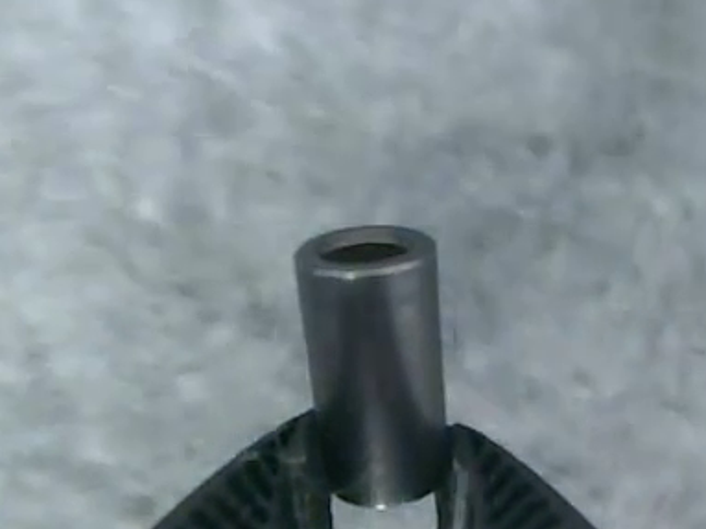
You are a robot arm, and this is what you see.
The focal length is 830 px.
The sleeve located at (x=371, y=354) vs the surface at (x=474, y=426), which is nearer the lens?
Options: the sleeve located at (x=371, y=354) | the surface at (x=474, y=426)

the sleeve located at (x=371, y=354)

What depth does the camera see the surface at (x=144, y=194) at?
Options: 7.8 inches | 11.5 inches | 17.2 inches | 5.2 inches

5.2 inches

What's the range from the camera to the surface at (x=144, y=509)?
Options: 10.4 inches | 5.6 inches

5.6 inches

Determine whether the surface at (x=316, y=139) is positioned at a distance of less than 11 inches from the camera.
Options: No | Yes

Yes

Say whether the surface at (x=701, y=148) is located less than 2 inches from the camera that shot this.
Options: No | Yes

No

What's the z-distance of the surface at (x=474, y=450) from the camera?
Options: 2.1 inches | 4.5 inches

4.5 inches

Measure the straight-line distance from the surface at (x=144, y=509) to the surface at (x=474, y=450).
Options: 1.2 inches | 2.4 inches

2.4 inches

